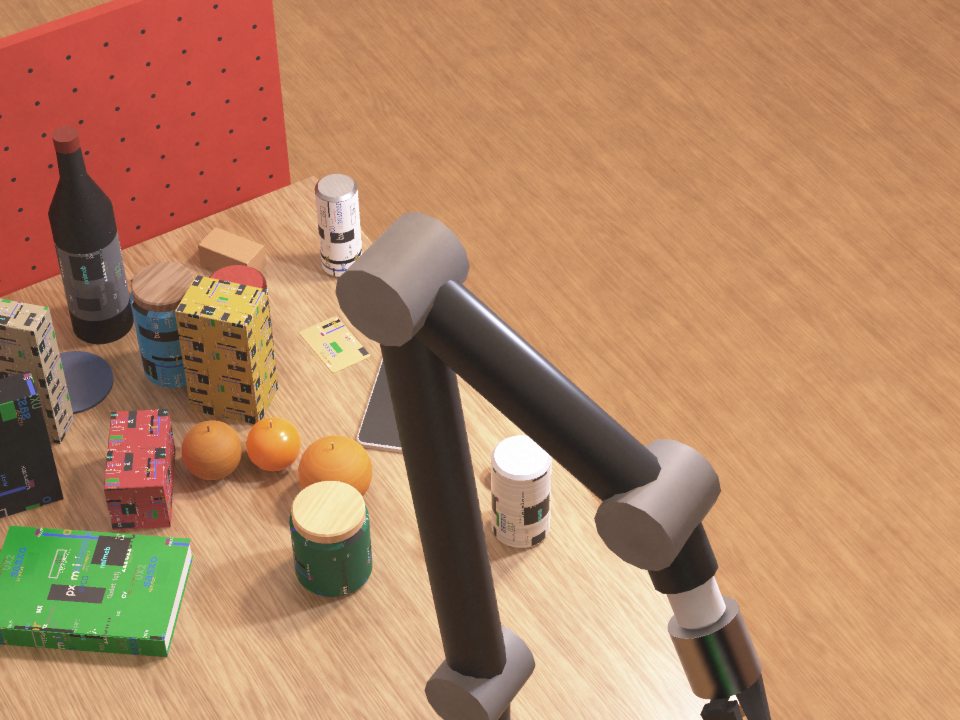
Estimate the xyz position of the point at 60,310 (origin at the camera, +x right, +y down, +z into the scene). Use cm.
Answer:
(-52.9, -6.2, 250.5)

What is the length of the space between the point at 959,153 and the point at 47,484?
247.3 centimetres

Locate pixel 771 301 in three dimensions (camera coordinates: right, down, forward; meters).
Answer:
(0.562, -0.113, 3.835)

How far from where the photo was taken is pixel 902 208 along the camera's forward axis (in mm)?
4024

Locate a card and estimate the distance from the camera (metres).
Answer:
(334, 344), 2.456 metres

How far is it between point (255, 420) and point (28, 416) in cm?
29.1

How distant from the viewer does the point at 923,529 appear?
3.43 metres

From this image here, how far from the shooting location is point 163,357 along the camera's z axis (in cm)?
236.2

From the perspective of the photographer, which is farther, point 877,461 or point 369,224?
point 369,224

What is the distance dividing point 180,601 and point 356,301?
2.340 feet

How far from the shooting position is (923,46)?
4409 millimetres

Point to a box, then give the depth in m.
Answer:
(230,251), 2.528 m

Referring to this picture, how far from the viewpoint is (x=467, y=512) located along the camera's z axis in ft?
5.70

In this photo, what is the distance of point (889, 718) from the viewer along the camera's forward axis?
315.4cm

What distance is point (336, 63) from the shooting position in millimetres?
4388

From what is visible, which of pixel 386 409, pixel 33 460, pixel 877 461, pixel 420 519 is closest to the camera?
pixel 420 519

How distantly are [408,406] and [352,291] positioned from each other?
0.418 feet

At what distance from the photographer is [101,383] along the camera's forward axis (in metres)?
2.41

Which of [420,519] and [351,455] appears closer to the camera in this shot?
[420,519]
